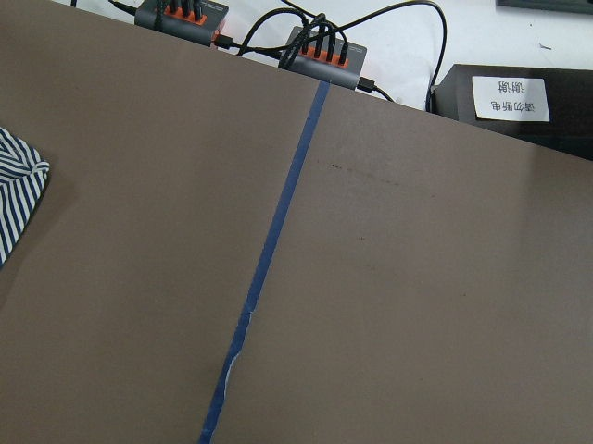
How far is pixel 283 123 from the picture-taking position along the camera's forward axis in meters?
0.40

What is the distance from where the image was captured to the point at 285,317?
36.0 cm

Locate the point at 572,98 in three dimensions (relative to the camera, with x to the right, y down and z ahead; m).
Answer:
(0.292, -0.130, 0.455)

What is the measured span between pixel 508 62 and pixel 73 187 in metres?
0.52

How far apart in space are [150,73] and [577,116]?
43.7 centimetres

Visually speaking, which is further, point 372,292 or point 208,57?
point 208,57

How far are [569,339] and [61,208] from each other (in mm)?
454

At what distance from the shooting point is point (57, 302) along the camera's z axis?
1.156 feet

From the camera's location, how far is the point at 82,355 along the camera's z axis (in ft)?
1.13

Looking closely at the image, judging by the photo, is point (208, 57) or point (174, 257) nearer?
point (174, 257)

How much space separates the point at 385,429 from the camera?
345mm

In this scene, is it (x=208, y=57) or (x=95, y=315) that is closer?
(x=95, y=315)

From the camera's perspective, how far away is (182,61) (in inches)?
15.94

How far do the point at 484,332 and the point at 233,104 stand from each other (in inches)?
11.87

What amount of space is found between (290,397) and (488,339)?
17.5 cm

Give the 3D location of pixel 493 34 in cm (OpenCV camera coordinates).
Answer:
(25.1, -23.9, 54.7)

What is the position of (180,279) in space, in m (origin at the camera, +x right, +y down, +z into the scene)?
(-0.099, 0.050, 0.362)

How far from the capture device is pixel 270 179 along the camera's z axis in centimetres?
38.5

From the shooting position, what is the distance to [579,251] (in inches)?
15.25

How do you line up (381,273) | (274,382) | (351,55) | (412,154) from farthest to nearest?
(351,55), (412,154), (381,273), (274,382)

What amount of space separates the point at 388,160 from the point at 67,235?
0.29 metres

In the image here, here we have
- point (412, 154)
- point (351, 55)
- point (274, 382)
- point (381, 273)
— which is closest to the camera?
point (274, 382)

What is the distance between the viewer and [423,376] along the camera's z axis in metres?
0.36
